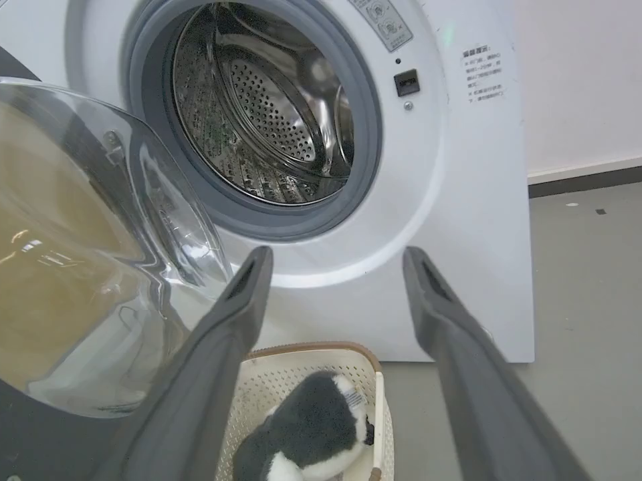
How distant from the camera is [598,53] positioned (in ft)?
2.03

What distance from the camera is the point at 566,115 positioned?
0.71 m

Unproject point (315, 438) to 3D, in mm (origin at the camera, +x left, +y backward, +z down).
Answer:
(8, -446, 272)

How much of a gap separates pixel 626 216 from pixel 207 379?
947 millimetres

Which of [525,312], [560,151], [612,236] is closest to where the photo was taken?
[525,312]

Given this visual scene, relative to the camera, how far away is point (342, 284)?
499 millimetres

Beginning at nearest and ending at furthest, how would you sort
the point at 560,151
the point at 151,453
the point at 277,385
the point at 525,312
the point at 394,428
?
the point at 151,453 → the point at 525,312 → the point at 394,428 → the point at 277,385 → the point at 560,151

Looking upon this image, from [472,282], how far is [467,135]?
20.5 cm

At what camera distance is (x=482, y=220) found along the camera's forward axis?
369 millimetres

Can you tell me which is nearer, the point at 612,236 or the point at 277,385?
the point at 277,385

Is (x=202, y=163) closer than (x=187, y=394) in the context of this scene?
No

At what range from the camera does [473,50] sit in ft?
0.90

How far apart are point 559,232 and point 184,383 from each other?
0.88 metres

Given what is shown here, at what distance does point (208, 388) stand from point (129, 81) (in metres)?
0.47

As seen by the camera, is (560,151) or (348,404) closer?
(348,404)

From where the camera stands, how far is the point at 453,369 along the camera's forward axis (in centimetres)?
7.6

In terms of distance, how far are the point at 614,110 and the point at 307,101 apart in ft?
2.23

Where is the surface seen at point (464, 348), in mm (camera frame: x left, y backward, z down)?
(-34, -77, 26)

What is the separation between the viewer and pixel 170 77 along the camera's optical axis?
45.3cm

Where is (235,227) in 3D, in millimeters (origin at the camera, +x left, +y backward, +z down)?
(135, -521, -20)

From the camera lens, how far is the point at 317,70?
27.42 inches

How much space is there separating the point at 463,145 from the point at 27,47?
0.54 m

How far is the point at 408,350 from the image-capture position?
56.0 centimetres
